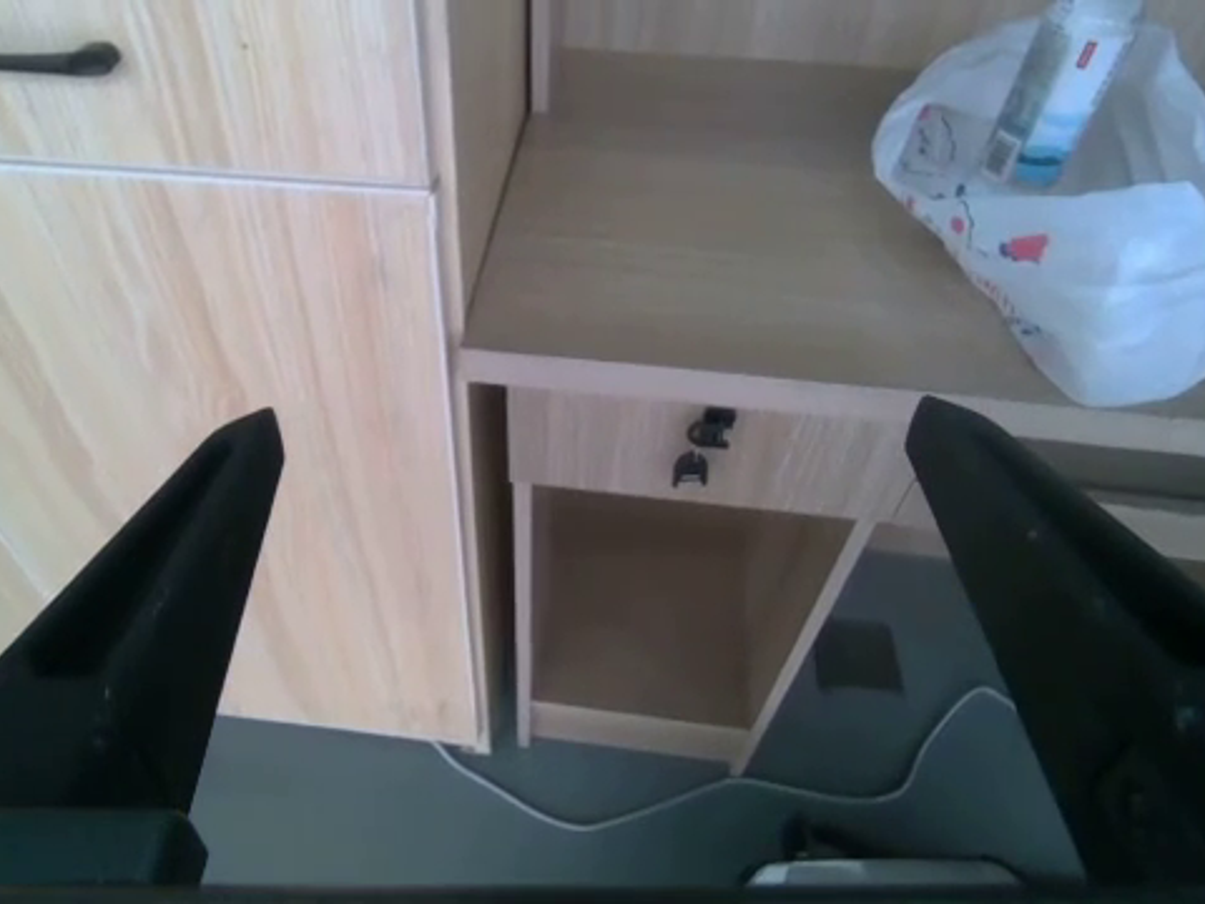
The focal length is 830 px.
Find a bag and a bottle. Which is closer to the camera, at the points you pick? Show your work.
Bag: at (1118, 239), depth ≈ 44.1 cm
Bottle: at (1040, 91), depth ≈ 52.7 cm
Depths: 44.1 < 52.7
Closer: bag
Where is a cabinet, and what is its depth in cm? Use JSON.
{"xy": [89, 377], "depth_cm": 56.7}
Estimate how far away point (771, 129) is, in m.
0.682
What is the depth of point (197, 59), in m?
0.397
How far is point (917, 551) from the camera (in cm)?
117.4
